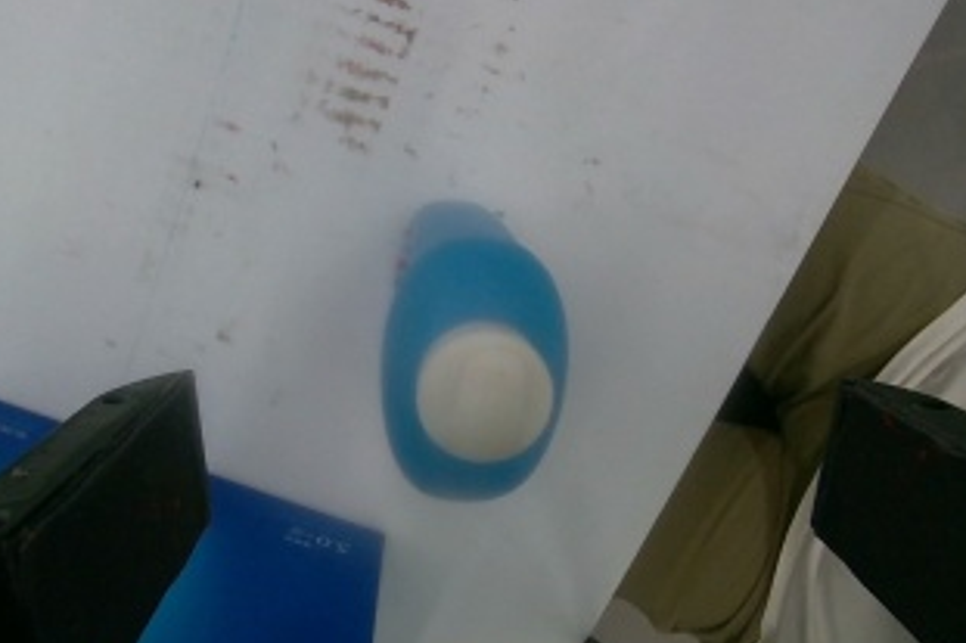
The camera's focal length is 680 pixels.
(1) Give me the width of the white cap, please. Report lengths in millimetres.
Solution: 31 mm, roughly.
